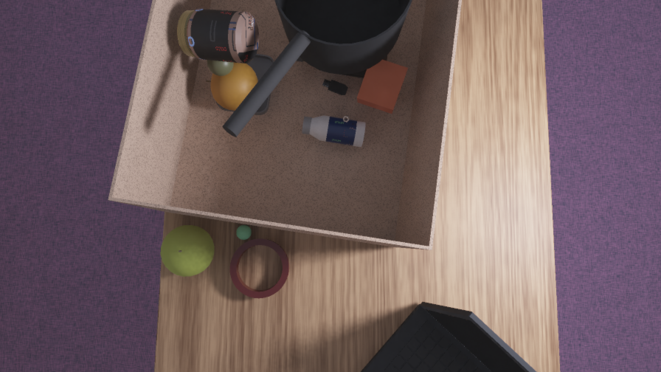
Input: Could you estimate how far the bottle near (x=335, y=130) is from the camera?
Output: 28.6 inches.
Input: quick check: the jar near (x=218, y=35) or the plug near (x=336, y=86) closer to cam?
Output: The jar.
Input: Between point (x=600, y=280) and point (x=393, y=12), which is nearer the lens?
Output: Point (x=393, y=12).
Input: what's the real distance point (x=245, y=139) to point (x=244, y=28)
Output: 8.7 inches.
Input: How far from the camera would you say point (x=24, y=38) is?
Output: 65.2 inches.
